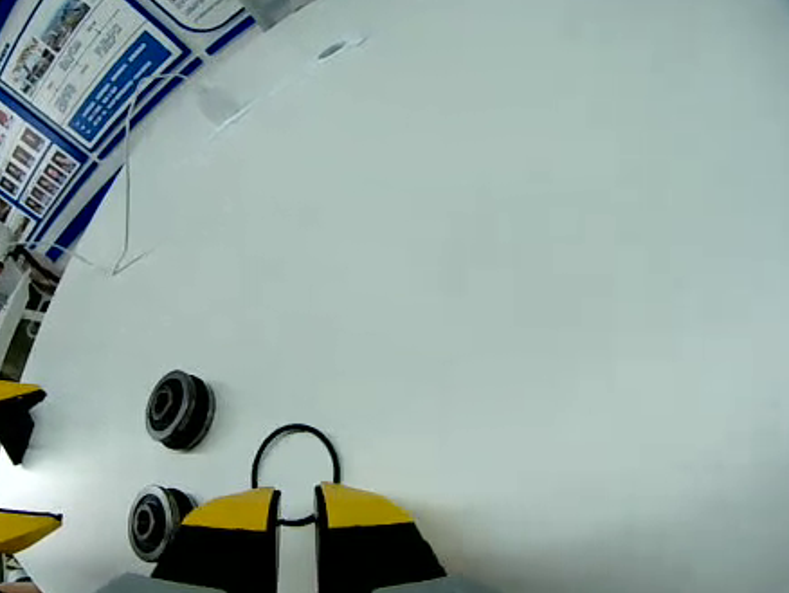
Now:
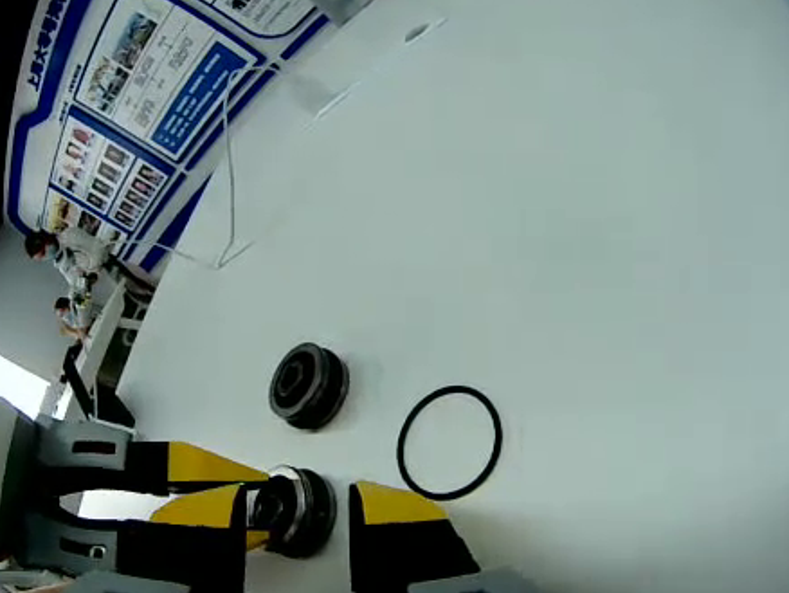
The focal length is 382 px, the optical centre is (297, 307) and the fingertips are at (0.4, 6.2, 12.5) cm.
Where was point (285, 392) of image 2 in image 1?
[158, 415]
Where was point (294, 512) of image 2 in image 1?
[163, 529]
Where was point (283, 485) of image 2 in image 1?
[154, 504]
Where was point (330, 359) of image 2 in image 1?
[197, 386]
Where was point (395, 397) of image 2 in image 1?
[251, 427]
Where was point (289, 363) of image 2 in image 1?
[160, 389]
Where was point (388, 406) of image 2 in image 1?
[245, 434]
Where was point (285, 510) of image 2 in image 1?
[156, 527]
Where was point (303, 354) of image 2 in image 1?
[173, 380]
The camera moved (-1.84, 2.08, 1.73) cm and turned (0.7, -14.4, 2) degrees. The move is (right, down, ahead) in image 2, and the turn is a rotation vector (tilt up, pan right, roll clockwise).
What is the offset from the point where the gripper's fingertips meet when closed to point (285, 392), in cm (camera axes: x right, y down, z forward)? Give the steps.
Same point in image 1: (158, 415)
Lens distortion: too large to triangulate
Depth ≈ 18.9 cm
Right of the camera = (x − centre x) × depth ÷ focal length = (285 − 297) × 18.9 ÷ 382 = -0.6 cm
Down from the camera = (y − centre y) × depth ÷ focal length = (392 − 307) × 18.9 ÷ 382 = 4.2 cm
From the fingertips = (right, down, depth) − fingertips = (-0.6, 4.2, 18.9) − (0.4, 6.2, 12.5) = (-1.0, -2.0, 6.4) cm
Between the fingers? no
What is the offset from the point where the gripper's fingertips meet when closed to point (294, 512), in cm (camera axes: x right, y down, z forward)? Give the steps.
Same point in image 1: (163, 529)
Lens distortion: too large to triangulate
Depth ≈ 14.3 cm
Right of the camera ≈ -0.1 cm
Down from the camera ≈ 8.5 cm
From the fingertips = (right, down, depth) − fingertips = (-0.1, 8.5, 14.3) − (0.4, 6.2, 12.5) = (-0.5, 2.3, 1.8) cm
Between the fingers? no
